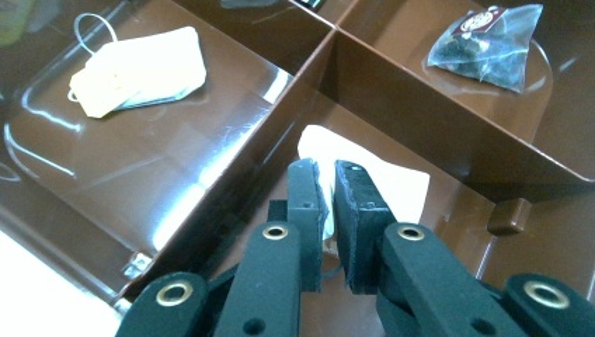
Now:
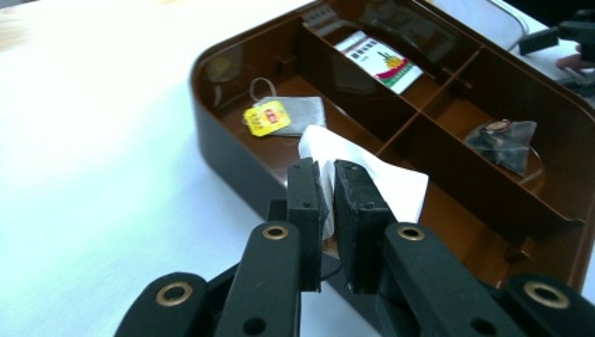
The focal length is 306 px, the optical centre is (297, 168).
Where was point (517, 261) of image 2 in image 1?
[507, 235]
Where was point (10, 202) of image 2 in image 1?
out of view
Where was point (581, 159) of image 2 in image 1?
out of view
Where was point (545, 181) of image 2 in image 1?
[551, 94]
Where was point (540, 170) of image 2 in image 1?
[546, 77]
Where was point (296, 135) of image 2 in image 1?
[159, 102]
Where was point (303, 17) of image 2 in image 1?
out of view
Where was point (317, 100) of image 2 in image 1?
[191, 32]
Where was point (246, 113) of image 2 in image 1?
[74, 80]
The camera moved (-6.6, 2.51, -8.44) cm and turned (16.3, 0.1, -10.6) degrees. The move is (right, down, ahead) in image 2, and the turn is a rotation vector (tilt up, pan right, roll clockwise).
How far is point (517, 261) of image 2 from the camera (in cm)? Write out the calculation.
In image 1: (507, 235)
Lens distortion: small
With the camera's turn undone = (507, 235) rotated by (-16.3, -0.1, 10.6) degrees = (508, 380)
Shift in y = 380 - 261 = 119 px
Pixels from centre = 380 - 168 = 212 px
Depth = (focal length × move down - pixels from centre × move ahead) / shift = (306 × 2.51 - 212 × (-8.44)) / 119 = (768.06 - (-1789.28)) / 119 = 2557.34 / 119 = 21.5 cm
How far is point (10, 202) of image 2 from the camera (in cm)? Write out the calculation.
In image 1: out of view, so can't triangulate
Estimated depth ≈ 18.6 cm
